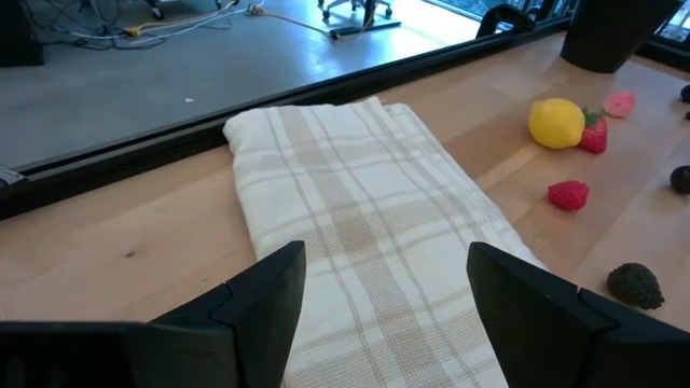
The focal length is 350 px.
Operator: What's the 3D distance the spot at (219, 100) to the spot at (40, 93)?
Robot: 89.4 cm
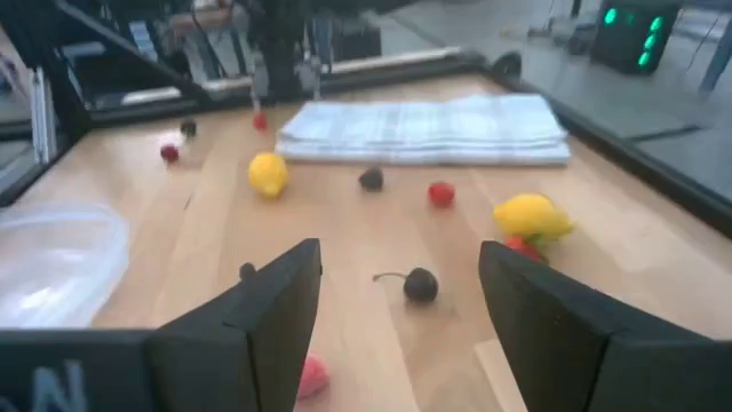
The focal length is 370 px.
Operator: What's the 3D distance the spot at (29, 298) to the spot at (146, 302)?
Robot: 11.5 cm
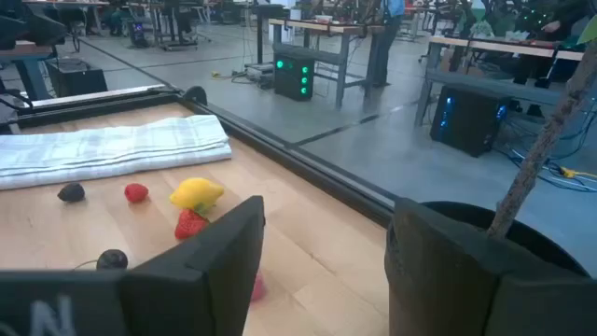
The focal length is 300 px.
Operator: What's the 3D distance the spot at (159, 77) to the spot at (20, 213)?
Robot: 371.4 cm
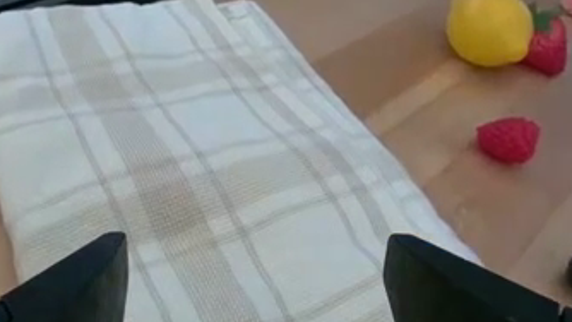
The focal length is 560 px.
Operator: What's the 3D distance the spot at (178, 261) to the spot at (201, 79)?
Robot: 10.5 cm
